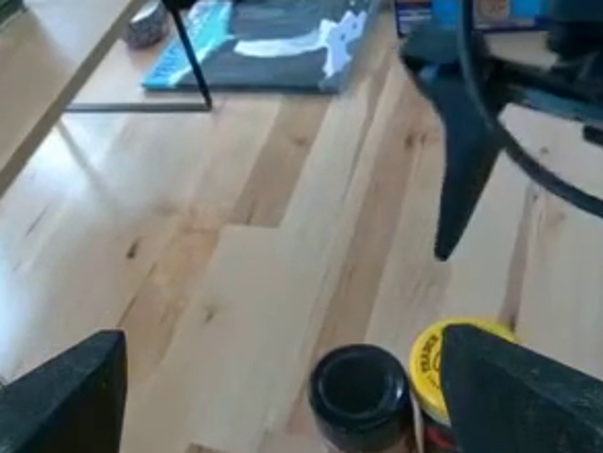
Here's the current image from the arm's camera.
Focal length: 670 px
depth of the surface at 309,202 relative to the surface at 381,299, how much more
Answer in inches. 2.9 inches
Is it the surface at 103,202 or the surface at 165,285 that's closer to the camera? the surface at 165,285
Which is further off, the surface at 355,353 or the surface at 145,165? the surface at 145,165
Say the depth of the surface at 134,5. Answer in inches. 20.1 inches
